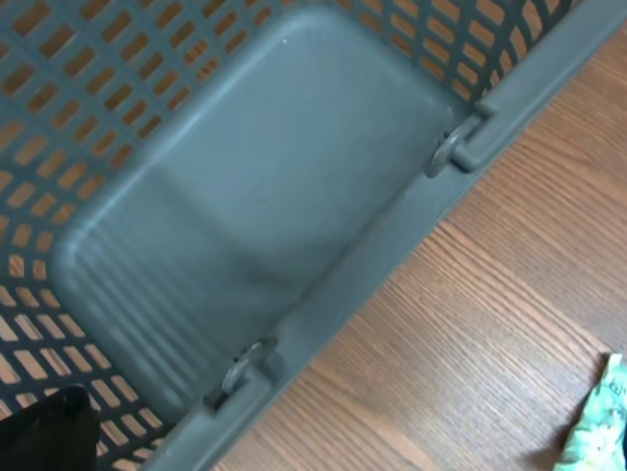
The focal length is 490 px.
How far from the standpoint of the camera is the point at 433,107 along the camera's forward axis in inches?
16.79

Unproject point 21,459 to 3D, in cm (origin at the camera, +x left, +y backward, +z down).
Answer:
(4.2, -7.1, 3.2)

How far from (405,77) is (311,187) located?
12.9 cm

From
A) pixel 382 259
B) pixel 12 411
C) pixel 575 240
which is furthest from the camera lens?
pixel 575 240

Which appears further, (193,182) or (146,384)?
(193,182)

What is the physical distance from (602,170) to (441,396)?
9.45 inches

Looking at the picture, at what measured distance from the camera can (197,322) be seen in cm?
42.0

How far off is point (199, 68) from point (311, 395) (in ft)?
0.990

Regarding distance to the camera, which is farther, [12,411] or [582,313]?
[582,313]

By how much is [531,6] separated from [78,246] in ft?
1.341

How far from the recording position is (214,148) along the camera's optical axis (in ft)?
1.487

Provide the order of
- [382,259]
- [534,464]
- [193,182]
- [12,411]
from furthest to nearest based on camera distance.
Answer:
[193,182] → [534,464] → [12,411] → [382,259]

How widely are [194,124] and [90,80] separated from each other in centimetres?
10.6

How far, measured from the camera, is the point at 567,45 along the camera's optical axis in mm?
150

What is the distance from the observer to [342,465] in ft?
1.296

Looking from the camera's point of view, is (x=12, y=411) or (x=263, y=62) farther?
(x=263, y=62)

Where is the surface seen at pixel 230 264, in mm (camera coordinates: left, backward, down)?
(71, -428, 25)

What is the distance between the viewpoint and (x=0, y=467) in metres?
0.067

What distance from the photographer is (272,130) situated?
449 millimetres

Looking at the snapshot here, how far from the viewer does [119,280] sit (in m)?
0.439

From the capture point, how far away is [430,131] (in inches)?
16.68

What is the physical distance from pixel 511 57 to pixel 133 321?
0.366 m

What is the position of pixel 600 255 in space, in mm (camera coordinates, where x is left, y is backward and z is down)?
(-242, -397, 16)
